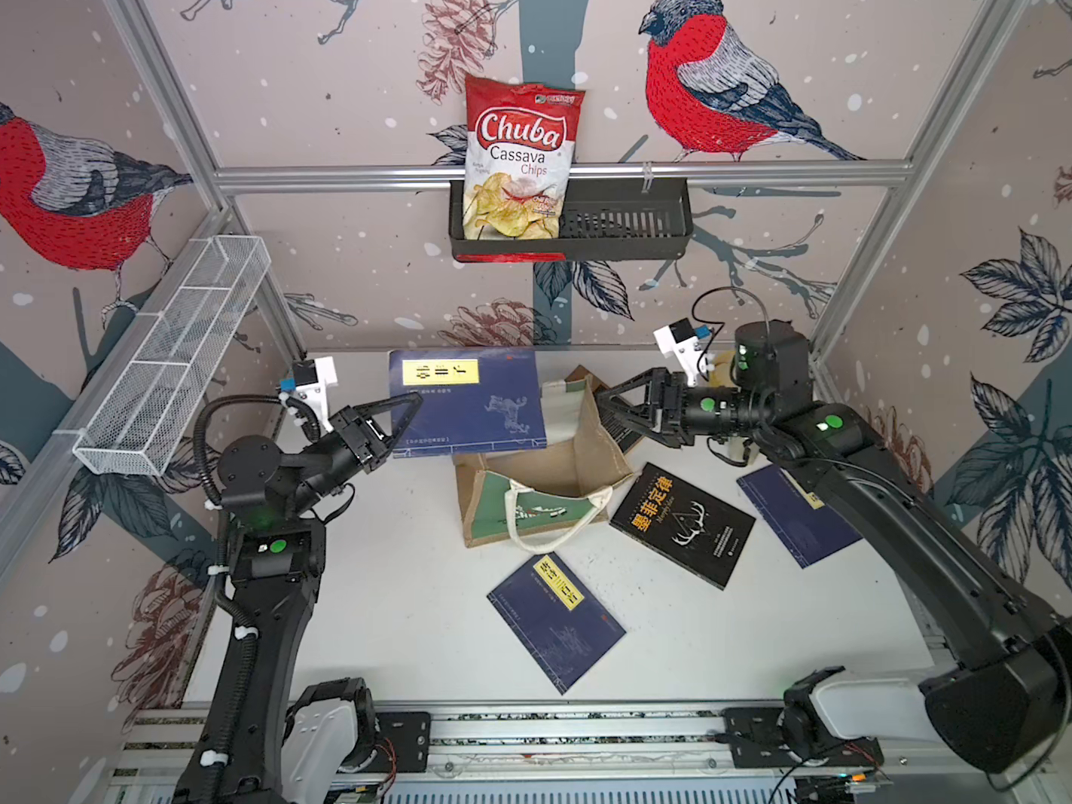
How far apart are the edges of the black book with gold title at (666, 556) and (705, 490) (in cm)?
14.8
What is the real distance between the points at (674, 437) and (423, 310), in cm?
74.0
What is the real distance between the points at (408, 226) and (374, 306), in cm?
22.7
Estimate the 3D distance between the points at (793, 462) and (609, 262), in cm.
69.8
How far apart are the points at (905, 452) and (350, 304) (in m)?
1.13
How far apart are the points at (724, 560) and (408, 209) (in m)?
0.83
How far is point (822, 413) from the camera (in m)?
0.54
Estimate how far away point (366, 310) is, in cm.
120.7
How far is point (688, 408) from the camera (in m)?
0.62
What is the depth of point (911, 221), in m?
0.99
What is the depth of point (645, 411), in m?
0.60
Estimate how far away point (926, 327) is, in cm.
93.1
